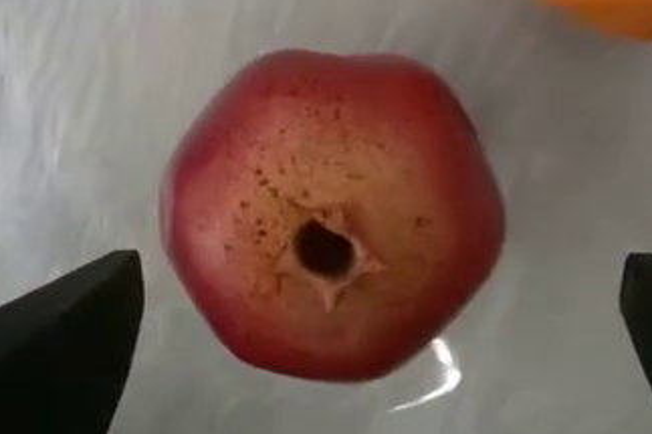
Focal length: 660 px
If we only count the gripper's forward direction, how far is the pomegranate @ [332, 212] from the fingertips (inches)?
Around 0.5 in forward.
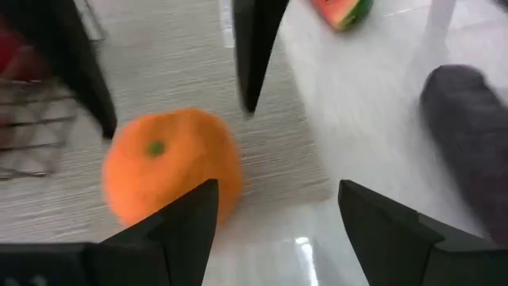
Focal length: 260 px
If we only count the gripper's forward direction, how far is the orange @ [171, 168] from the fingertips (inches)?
Around 0.5 in forward.
